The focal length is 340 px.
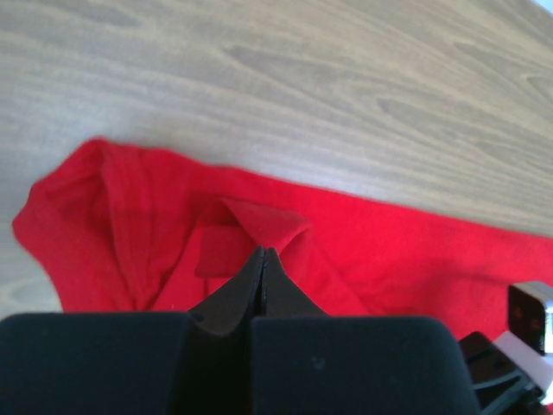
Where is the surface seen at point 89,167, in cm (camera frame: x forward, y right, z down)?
(19.0, -10.7, -2.5)

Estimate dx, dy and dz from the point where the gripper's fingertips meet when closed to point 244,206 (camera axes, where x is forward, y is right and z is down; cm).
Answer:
(7.2, -1.6, -2.2)

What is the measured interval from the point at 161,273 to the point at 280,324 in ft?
0.646

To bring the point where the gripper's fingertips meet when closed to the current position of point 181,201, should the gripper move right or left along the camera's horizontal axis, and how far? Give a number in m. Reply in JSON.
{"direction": "left", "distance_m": 0.055}

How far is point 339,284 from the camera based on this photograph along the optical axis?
0.876ft

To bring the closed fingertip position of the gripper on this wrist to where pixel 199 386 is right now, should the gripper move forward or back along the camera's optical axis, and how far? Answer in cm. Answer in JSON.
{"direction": "back", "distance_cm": 10.5}

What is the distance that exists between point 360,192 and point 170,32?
17.1 centimetres

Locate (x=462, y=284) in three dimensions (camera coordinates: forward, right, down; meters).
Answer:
(0.317, 0.174, 0.068)

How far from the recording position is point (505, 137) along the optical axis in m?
0.318

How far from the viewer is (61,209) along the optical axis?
0.614 feet

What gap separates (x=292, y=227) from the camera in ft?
0.716

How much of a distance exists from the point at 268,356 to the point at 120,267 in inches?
7.64

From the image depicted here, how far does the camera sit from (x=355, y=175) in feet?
0.857

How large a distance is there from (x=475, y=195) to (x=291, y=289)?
0.285 m

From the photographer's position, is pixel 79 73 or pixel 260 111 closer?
pixel 79 73

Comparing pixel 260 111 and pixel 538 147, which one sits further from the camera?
pixel 538 147

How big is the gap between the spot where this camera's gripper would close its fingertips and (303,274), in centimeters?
10.8

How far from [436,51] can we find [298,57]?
126mm

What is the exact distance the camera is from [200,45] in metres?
0.207

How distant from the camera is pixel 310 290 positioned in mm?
258

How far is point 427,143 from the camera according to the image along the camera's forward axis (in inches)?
11.17

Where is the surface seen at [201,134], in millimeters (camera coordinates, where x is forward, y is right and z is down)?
(215, -49, -49)

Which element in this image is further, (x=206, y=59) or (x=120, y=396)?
(x=206, y=59)

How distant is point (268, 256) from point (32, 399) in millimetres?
103

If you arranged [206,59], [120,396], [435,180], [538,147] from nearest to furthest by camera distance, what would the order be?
[120,396]
[206,59]
[435,180]
[538,147]

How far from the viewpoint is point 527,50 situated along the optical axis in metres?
0.314

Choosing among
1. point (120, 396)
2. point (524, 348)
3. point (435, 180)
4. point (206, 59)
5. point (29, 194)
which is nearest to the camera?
point (120, 396)
